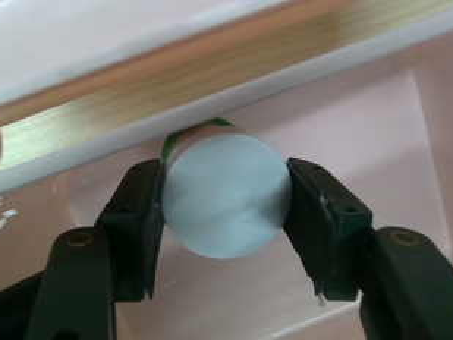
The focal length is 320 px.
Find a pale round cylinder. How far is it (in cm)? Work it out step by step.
Location: (225, 208)
Edges: (163, 188), (291, 188)
Size in the image = 291 - 163 = 128 px
True size: about 3.8 cm
Depth = focal length * true size / size in the image = 320 * 3.8 / 128 = 9.5 cm
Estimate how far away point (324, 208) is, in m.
0.077
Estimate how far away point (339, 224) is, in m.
0.072
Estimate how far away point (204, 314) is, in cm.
19.0
